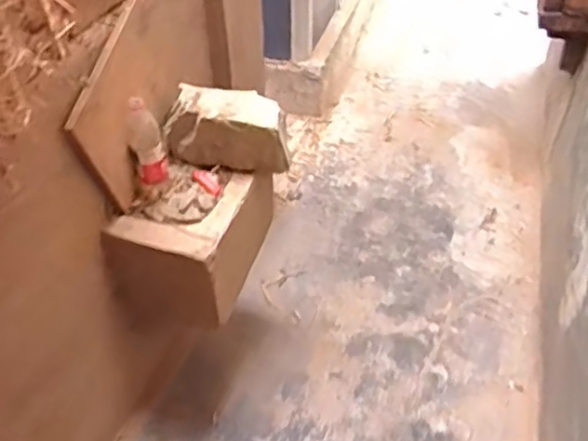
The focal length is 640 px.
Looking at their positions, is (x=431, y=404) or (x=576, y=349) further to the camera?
(x=431, y=404)

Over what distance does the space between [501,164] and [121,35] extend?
5.771 feet

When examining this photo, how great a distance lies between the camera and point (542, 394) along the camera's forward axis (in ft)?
5.604

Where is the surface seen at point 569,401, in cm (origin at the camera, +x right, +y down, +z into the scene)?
(61.5, 40.3, 142.6)

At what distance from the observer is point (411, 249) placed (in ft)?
7.340

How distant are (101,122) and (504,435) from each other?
4.164 ft

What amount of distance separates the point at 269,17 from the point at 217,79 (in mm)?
1058

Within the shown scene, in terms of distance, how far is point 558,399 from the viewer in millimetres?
1539

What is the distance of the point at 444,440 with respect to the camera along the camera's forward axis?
168.4 centimetres

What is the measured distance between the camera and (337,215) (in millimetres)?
2354

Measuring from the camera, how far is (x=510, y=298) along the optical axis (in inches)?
80.35

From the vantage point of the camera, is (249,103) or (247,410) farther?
(247,410)

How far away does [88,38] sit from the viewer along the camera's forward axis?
1.225m

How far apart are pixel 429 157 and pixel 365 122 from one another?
1.187 feet

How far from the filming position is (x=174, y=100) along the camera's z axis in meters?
1.510

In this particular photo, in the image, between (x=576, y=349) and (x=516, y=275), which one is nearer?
(x=576, y=349)

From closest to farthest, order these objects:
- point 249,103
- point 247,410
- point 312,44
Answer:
point 249,103 < point 247,410 < point 312,44

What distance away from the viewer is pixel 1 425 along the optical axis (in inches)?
45.97

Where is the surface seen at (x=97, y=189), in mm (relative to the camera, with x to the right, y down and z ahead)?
(-405, -64, 1322)

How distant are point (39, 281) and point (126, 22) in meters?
0.536

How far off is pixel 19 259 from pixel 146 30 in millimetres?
548

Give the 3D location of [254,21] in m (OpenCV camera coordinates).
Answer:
(-0.114, -0.575, 1.863)

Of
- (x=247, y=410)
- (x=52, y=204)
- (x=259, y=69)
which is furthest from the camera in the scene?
(x=259, y=69)
